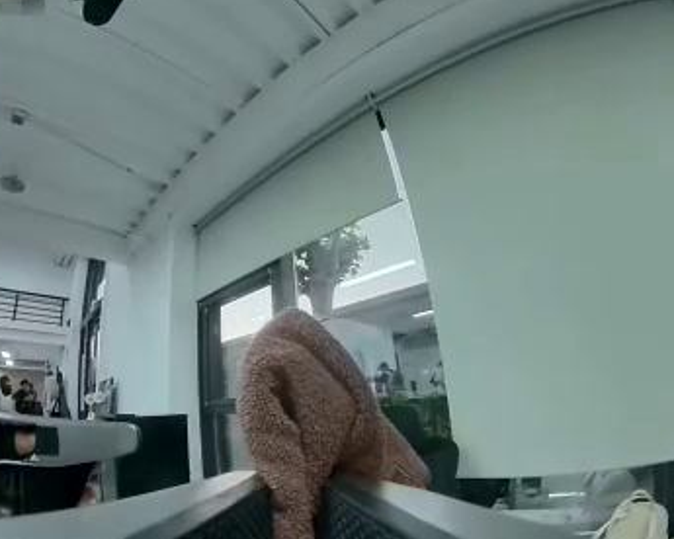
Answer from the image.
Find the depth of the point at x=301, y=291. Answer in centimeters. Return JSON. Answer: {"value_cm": 164.7}
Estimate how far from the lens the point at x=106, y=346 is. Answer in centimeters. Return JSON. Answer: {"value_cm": 295.7}
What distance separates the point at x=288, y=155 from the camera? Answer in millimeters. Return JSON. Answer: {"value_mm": 1914}
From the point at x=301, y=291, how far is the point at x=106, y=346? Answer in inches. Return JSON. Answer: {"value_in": 120.9}
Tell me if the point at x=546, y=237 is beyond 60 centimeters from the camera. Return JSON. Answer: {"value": true}
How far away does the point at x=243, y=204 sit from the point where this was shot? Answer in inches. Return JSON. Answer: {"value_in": 84.4}
